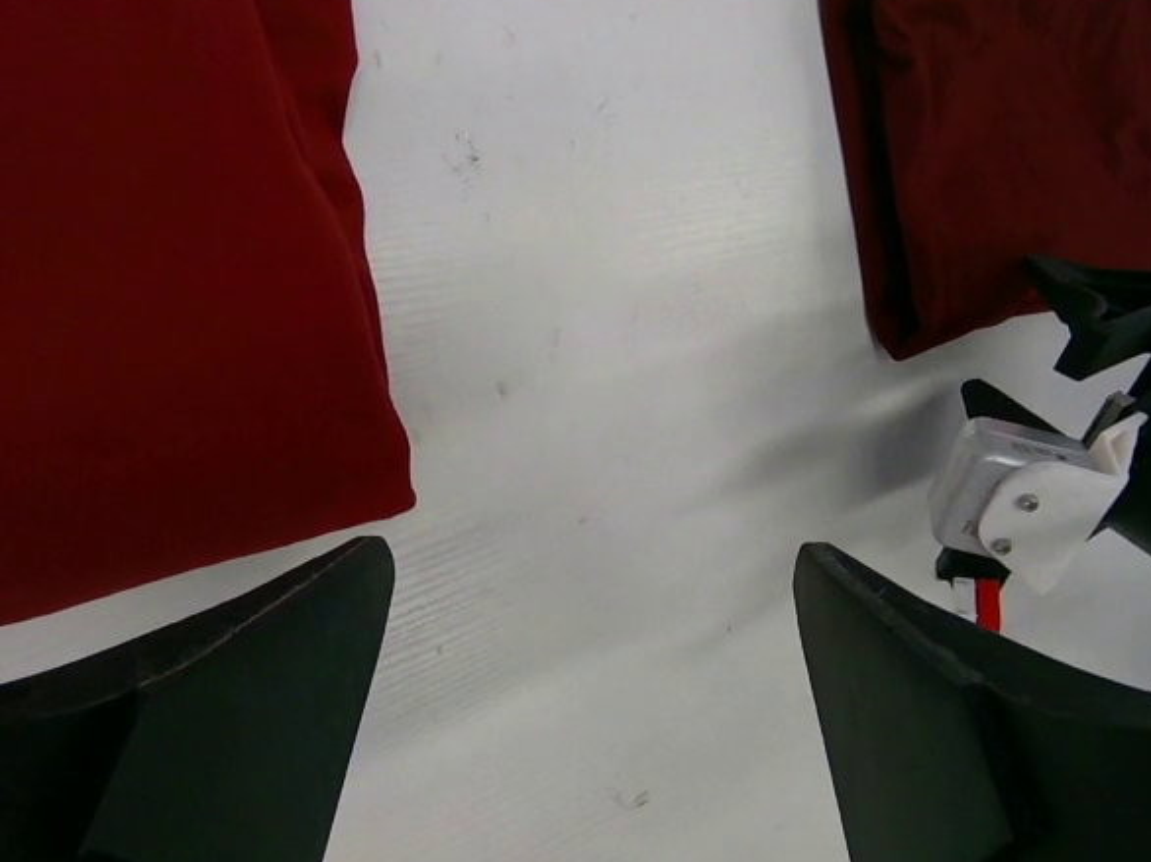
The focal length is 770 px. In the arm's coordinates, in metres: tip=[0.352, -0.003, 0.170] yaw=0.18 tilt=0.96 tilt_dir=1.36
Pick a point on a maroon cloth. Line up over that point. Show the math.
Maroon cloth: pixel (1018, 122)
Spot straight below the gripper: (407, 507)
Offset right in the picture: about 0.299 m
Offset up in the picture: about 0.191 m
Picture right, in the arm's axes = (cos(yaw), sin(yaw)) = (cos(0.18), sin(0.18)) = (0.984, 0.179)
Picture up, in the arm's axes = (-sin(yaw), cos(yaw)) = (-0.179, 0.984)
Move = offset right * picture right + offset up * picture up = 0.299 * (0.984, 0.179) + 0.191 * (-0.179, 0.984) = (0.260, 0.241) m
New position = tip + move = (0.352, -0.003) + (0.260, 0.241) = (0.612, 0.238) m
Distance to move = sqrt(0.260^2 + 0.241^2) = 0.355 m
Lined up before the move (within 0.02 m)? 0.355 >= 0.02, so no
